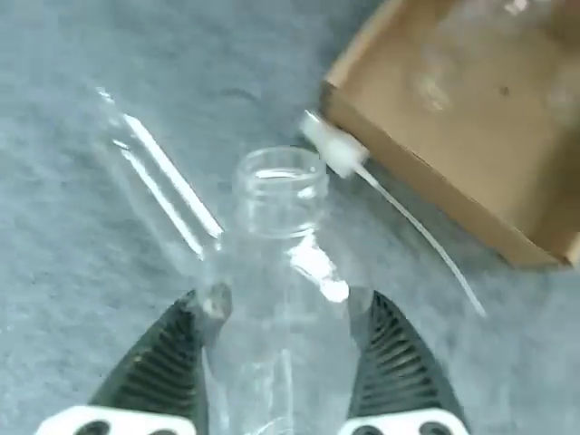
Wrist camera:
Prompt: Determine whether the point at 159,348 is located at a distance greater than 140 mm from the camera. (Y/N)
Response: N

Prompt: How far does the point at 225,153 lie from the point of view of this shot? Give it in millimetres. Just the number.
Response: 250

Prompt: Along the viewing direction, how far away is the point at 43,343? Give it in millimetres. Just the number.
Response: 222

